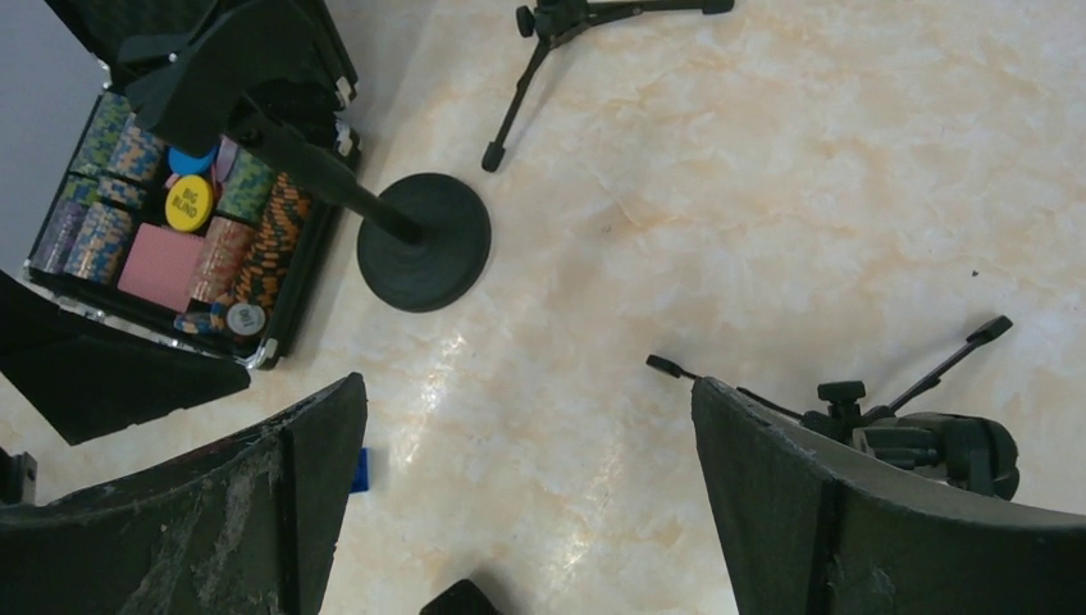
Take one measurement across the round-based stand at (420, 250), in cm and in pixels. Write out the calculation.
Real span ≈ 10.6 cm
Edges: (386, 302), (464, 184)
Span in the image = √((464 − 386)² + (302 − 184)²) = 141 px
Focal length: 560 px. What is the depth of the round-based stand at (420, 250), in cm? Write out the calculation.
Distance from the camera = focal length × real span ÷ span in the image = 560 × 10.6 ÷ 141 = 42.1 cm
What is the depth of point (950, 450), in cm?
14.7
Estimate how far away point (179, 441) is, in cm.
46.6
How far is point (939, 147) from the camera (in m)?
0.342
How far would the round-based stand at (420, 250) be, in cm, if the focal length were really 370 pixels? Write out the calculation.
Distance from the camera = focal length × real span ÷ span in the image = 370 × 10.6 ÷ 141 = 27.8 cm
